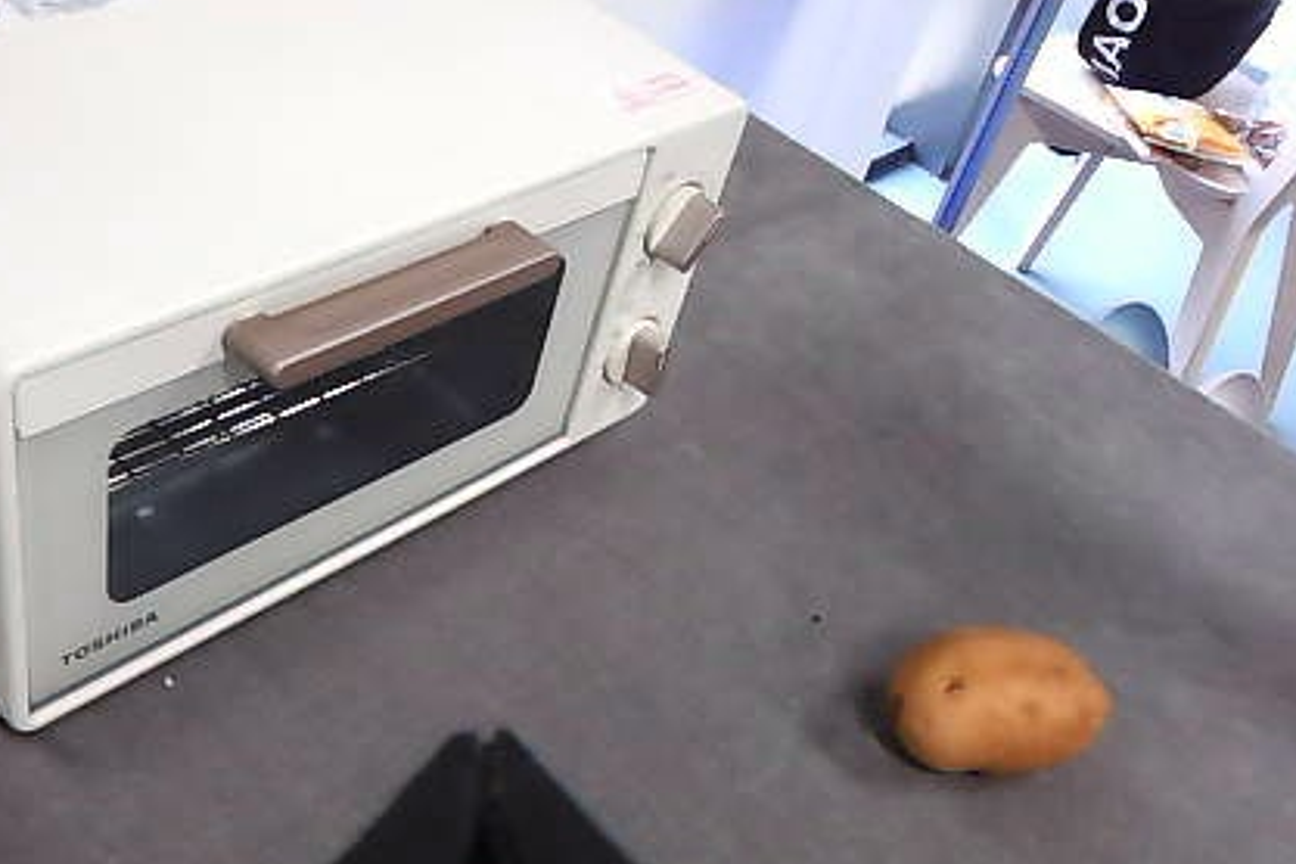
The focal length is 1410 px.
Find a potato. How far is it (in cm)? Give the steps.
Position in the image: (999, 700)
Edge pixels: (887, 700), (1111, 700)
Apparent span = 1111 - 887 = 224 px
Real span ≈ 9.3 cm
Depth = focal length * real span / apparent span = 1410 * 9.3 / 224 = 58.5 cm
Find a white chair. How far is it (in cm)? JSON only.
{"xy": [1226, 256], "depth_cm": 181.1}
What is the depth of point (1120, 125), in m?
1.858
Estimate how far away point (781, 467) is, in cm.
75.6
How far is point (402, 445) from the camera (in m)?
0.596
